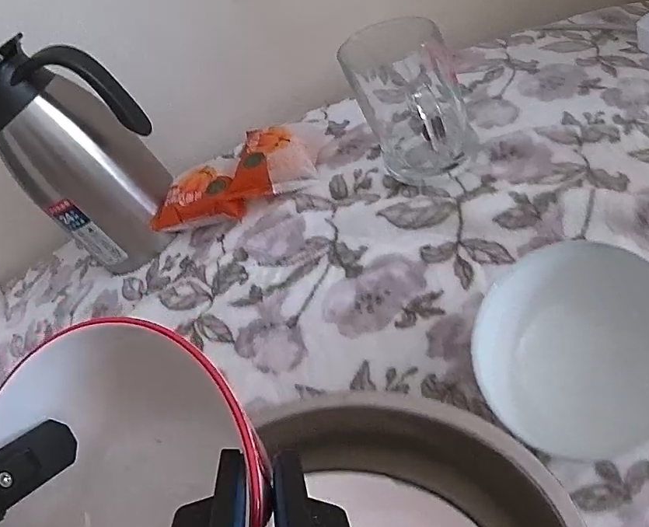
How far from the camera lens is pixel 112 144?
42.8 centimetres

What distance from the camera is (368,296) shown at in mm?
334

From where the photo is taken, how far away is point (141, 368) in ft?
0.457

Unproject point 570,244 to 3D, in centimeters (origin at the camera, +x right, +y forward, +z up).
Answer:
(13.1, 23.1, 1.4)

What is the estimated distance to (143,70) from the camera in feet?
1.644

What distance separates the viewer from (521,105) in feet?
1.298

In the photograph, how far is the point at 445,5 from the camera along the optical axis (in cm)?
48.9

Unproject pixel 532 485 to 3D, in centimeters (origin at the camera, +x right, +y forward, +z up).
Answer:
(8.6, 16.3, -8.3)

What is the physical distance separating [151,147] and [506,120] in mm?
413

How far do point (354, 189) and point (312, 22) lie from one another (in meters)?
0.231

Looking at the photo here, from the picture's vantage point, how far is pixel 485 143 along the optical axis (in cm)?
38.2

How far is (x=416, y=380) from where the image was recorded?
0.277 m

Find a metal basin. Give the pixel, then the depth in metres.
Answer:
(538, 474), 0.164 metres

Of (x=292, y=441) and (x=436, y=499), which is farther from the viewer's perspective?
(x=292, y=441)

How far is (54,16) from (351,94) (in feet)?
1.187

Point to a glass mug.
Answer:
(409, 98)

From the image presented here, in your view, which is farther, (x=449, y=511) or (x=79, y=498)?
(x=449, y=511)

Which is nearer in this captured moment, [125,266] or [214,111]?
[125,266]

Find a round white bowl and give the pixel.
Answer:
(584, 349)

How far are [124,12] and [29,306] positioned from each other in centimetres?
41.0
